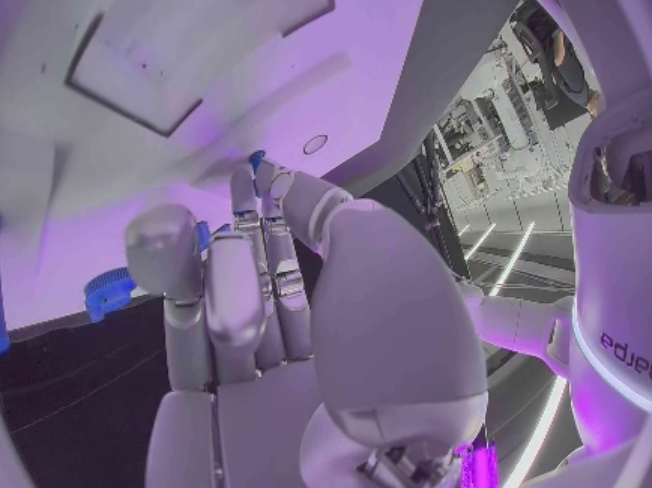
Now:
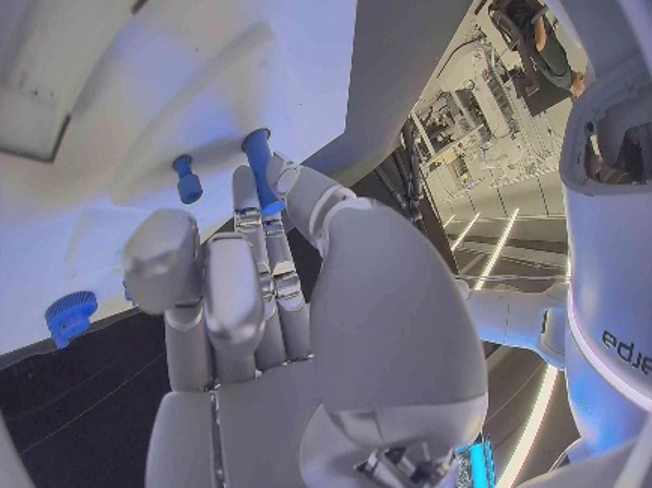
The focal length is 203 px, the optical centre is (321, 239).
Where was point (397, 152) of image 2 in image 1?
[418, 159]
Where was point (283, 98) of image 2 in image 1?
[341, 109]
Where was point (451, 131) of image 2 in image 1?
[469, 139]
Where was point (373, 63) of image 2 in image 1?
[412, 84]
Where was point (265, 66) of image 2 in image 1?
[335, 84]
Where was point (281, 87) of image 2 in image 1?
[342, 101]
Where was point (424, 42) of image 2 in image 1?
[455, 66]
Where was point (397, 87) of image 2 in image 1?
[428, 103]
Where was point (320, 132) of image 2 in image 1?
[360, 139]
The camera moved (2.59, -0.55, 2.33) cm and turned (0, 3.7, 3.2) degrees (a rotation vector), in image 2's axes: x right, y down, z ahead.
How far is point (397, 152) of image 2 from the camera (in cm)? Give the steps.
In image 1: (418, 159)
Lens distortion: too large to triangulate
Depth by eye: about 70.1 cm
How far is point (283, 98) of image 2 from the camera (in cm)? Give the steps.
In image 1: (341, 109)
Lens distortion: too large to triangulate
Depth by eye: about 11.7 cm
